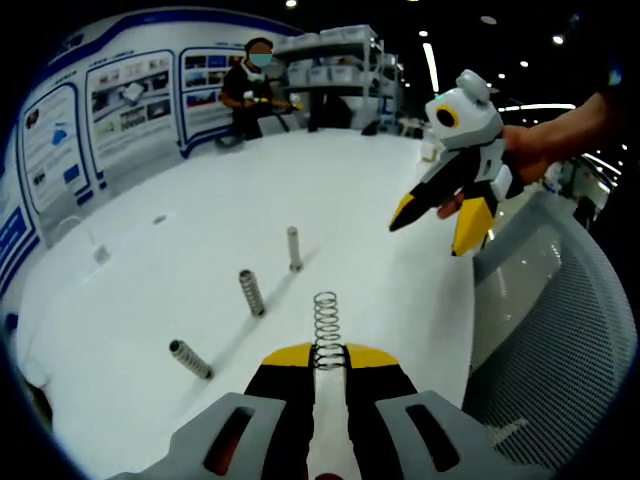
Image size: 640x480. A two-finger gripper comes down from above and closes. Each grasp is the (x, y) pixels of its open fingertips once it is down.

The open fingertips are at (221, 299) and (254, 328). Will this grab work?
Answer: No

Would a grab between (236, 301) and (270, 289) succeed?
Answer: Yes

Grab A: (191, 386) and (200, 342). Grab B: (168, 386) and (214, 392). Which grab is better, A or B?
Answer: A

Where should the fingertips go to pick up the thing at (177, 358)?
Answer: [[188, 391], [200, 336]]

